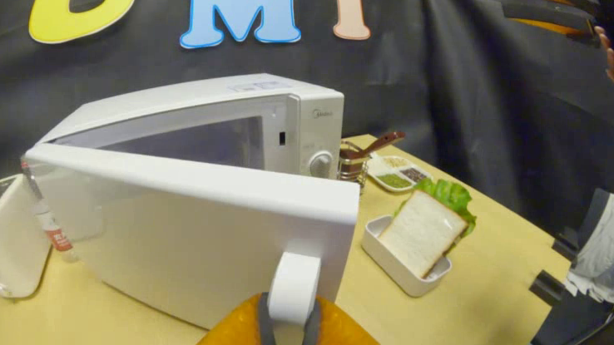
Prompt: What's the depth of the surface at <61, 186> in this frame?
a: 28 cm b: 15 cm c: 5 cm d: 8 cm
Response: b

Prompt: What's the depth of the surface at <190, 7> in this frame?
a: 19 cm b: 52 cm c: 85 cm d: 31 cm
Response: b

Prompt: What's the depth of the surface at <175, 89> in this frame?
a: 20 cm b: 40 cm c: 28 cm
Response: b

Prompt: What's the depth of the surface at <128, 206> in this frame?
a: 24 cm b: 14 cm c: 5 cm d: 9 cm
Response: b

